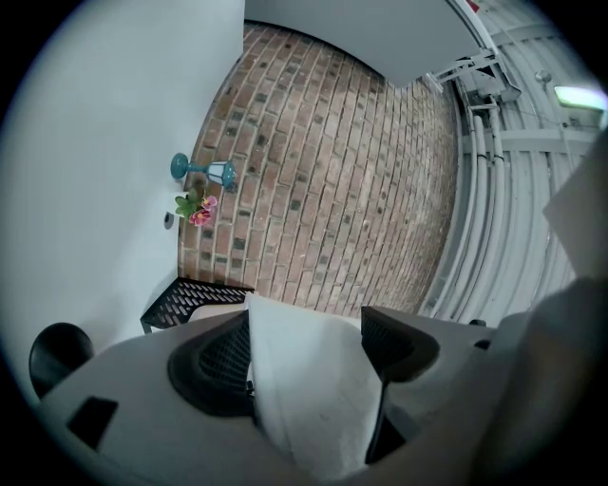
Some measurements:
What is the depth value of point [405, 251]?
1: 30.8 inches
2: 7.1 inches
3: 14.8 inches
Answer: 1: 30.8 inches
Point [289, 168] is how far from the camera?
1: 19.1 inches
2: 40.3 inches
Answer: 1: 19.1 inches
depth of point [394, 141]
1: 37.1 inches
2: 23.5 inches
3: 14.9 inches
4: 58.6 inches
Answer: 2: 23.5 inches
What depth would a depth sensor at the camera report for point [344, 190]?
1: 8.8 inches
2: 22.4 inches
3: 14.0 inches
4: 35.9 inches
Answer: 2: 22.4 inches
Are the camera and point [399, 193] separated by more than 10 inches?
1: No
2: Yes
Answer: 2: Yes
